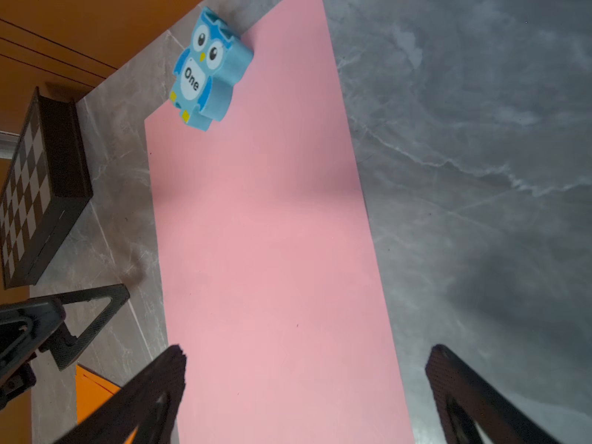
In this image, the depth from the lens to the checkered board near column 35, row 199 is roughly 36 cm.
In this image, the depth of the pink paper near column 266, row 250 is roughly 18 cm.
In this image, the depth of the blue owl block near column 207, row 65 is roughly 18 cm.
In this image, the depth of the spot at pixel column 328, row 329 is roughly 15 cm.
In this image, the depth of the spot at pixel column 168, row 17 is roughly 25 cm.
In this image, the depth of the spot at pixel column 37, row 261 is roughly 42 cm.
